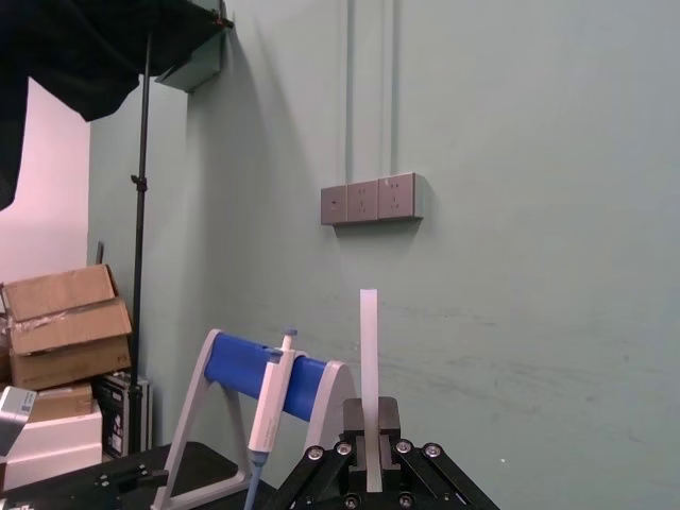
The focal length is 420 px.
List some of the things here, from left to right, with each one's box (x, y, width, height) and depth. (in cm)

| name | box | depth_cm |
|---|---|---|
| black cloth | [0, 0, 223, 210] | 111.0 |
| cardboard box | [0, 346, 11, 36] | 173.7 |
| cardboard box | [3, 265, 114, 57] | 155.2 |
| white box | [4, 442, 98, 49] | 141.7 |
| white box | [6, 403, 96, 60] | 151.2 |
| cardboard box | [11, 337, 120, 53] | 162.1 |
| cardboard box | [11, 298, 121, 57] | 164.4 |
| cardboard box | [29, 382, 65, 41] | 152.5 |
| blue white pipette stand | [151, 329, 206, 181] | 47.0 |
| white pipette | [244, 329, 52, 181] | 49.7 |
| wall power socket | [321, 173, 103, 53] | 82.5 |

